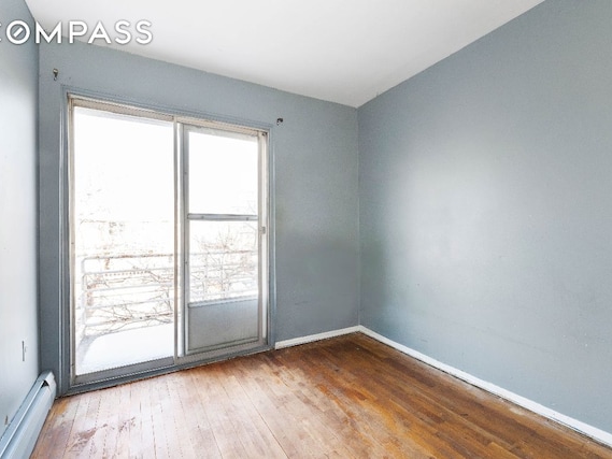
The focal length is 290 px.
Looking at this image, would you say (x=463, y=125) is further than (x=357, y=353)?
No

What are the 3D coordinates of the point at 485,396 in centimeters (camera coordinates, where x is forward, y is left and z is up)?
(213, -132, -122)

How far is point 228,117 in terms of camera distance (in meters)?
2.77

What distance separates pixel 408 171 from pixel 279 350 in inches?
88.2

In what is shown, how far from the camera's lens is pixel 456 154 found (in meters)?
2.44

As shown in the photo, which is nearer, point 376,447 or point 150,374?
point 376,447

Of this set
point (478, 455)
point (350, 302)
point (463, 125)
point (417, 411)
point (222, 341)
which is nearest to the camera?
point (478, 455)

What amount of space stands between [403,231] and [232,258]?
1751mm

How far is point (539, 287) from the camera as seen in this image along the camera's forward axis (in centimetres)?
194

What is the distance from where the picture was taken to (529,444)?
1647mm

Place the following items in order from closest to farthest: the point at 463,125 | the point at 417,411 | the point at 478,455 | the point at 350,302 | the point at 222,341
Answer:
1. the point at 478,455
2. the point at 417,411
3. the point at 463,125
4. the point at 222,341
5. the point at 350,302

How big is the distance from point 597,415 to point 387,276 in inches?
68.5

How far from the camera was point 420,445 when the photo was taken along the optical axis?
1644 mm

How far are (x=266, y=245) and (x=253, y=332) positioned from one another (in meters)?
0.91

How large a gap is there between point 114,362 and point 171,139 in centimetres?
210

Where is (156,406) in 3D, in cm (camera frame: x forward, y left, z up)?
(201, 105, -124)

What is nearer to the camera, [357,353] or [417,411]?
[417,411]

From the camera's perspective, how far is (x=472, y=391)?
7.19ft

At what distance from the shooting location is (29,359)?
1.85m

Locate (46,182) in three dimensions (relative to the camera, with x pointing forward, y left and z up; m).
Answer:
(2.11, 1.91, 0.35)

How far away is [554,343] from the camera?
1873 mm

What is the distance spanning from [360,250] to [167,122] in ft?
8.05

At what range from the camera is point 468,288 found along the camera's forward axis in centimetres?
236
